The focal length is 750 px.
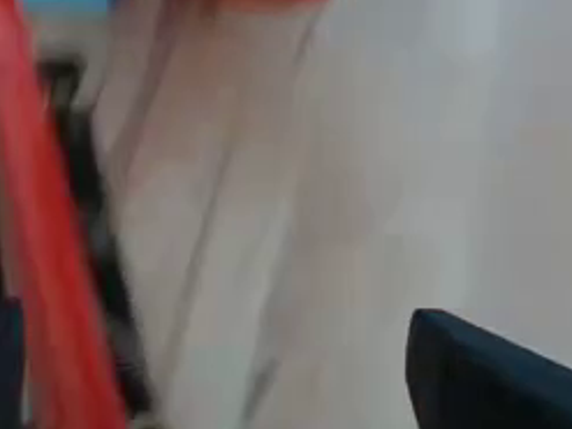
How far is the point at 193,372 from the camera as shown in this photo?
17.5 cm

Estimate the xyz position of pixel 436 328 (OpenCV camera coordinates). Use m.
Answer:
(0.019, 0.015, 0.105)

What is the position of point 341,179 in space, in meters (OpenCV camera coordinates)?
(0.013, -0.009, 0.202)

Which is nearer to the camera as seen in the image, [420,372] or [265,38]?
[420,372]

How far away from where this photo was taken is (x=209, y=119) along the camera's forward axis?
210mm

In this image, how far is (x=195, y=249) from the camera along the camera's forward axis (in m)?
0.19

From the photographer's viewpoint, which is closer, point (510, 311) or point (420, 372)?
point (420, 372)

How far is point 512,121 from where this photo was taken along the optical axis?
21.3 cm

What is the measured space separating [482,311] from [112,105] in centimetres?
11.2

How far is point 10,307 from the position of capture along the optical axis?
0.10 meters

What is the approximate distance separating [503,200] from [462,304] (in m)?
0.03

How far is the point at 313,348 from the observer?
0.589 feet

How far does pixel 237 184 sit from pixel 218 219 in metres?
0.01

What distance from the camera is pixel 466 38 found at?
227 mm

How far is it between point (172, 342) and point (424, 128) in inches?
3.52

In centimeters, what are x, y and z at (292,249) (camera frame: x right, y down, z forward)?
(0.1, 0.9, 19.1)

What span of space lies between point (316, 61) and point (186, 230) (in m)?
0.07

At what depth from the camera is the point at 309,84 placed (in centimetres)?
21.7

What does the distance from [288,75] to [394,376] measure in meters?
0.09

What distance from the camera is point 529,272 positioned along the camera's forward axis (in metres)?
0.19
